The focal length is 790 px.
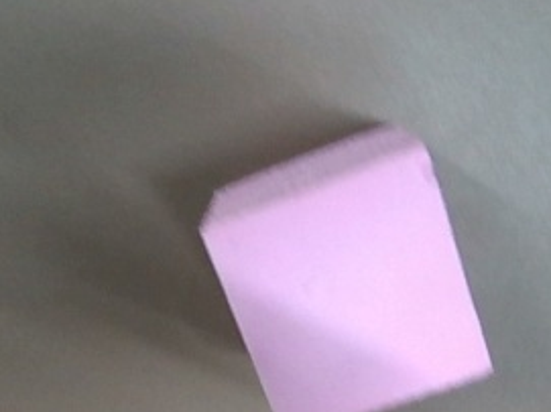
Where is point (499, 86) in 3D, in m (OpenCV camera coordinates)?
(0.067, -0.035, 0.247)

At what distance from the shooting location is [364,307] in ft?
0.661

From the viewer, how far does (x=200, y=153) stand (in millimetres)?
254

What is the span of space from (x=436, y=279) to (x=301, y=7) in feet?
0.315

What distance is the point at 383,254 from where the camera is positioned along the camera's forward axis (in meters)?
0.199

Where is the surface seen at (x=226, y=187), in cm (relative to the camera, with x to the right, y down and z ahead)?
(-1.6, -0.5, 25.5)

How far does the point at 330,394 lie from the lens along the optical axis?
0.206 m

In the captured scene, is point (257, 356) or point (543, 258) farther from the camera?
point (543, 258)

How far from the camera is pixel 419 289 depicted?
20.0 cm

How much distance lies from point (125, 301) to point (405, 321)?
0.342ft

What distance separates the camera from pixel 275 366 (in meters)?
0.205

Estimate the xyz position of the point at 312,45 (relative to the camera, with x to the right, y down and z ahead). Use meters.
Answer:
(0.011, -0.048, 0.248)

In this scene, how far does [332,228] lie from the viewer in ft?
0.651

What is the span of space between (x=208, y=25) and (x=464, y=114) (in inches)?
3.25

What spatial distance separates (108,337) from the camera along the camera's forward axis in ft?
0.871

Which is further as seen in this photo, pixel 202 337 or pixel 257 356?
pixel 202 337

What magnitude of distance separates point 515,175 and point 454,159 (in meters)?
0.020

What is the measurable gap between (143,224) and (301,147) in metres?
0.057

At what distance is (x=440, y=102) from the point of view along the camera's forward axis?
0.249 m

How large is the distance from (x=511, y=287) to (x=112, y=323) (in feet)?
0.436
